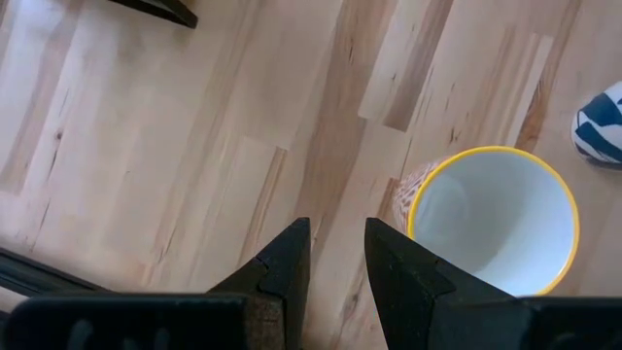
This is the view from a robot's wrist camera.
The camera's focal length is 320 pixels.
1. What's the approach distance from the fingertips to the yellow-rimmed white mug seen at (491, 219)?
5.4 inches
2. How far apart sideways are the gripper tips and the yellow-rimmed white mug seen at (491, 219), and in what direction?
5.4 inches to the right
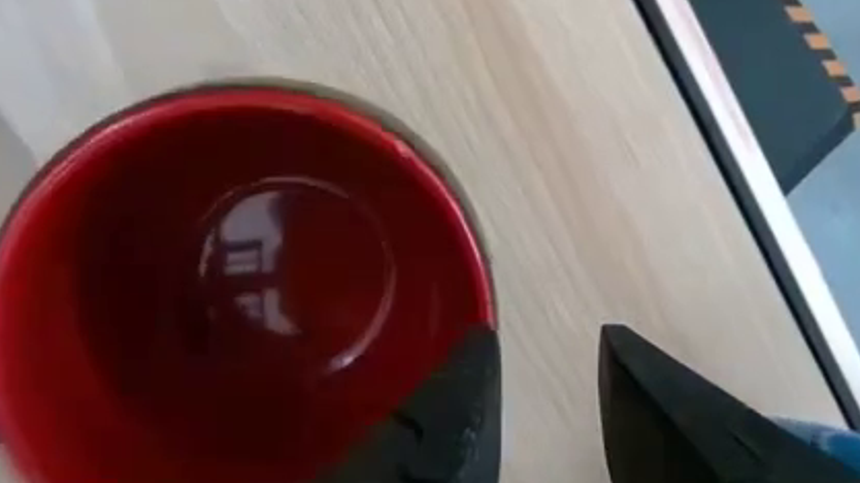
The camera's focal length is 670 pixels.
3. What's the approach distance from the fingertips to the red mug seen at (234, 314)?
2.6 inches
4. How far apart sideways are the gripper tips and the red mug seen at (234, 314), and in what direction?
3.2 inches to the left
